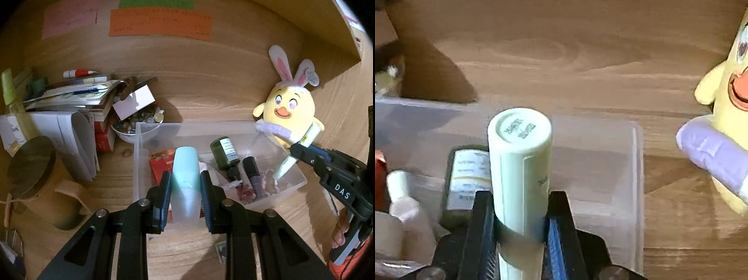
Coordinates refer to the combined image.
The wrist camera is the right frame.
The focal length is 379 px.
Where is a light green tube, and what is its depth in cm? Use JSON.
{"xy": [519, 183], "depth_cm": 9.4}
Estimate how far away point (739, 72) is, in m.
0.223
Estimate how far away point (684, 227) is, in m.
0.248
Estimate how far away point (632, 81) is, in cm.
34.5
